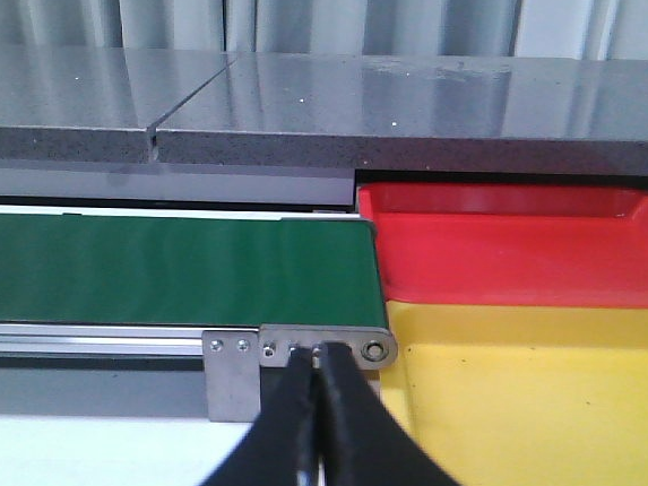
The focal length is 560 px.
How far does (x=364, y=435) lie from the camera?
7.9cm

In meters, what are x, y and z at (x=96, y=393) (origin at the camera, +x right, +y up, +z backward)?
(-0.151, -0.100, -0.373)

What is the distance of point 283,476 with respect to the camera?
69 mm

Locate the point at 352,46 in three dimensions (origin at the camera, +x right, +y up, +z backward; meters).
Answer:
(0.061, 0.426, -1.210)

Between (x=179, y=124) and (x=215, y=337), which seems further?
(x=179, y=124)

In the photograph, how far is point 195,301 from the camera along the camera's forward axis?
349mm

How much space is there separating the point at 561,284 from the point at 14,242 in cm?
45.3

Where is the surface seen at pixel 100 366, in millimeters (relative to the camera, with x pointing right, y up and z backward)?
(-159, -88, -396)

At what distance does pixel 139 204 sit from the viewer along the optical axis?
65.8 centimetres

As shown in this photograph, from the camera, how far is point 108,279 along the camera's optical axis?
14.50 inches

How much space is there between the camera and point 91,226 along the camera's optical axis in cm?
44.0

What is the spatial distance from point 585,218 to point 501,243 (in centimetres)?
12.6

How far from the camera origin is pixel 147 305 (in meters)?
0.34

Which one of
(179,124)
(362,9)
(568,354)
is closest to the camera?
(568,354)

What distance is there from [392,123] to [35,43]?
3.157ft

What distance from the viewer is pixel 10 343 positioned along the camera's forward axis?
328mm

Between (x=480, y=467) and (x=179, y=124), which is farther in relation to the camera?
(x=179, y=124)

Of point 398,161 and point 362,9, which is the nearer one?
point 398,161

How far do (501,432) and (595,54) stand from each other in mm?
1034

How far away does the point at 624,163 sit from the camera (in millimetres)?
596

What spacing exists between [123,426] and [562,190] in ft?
1.65

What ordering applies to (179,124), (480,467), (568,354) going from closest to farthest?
1. (480,467)
2. (568,354)
3. (179,124)

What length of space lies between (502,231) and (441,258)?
0.326 feet
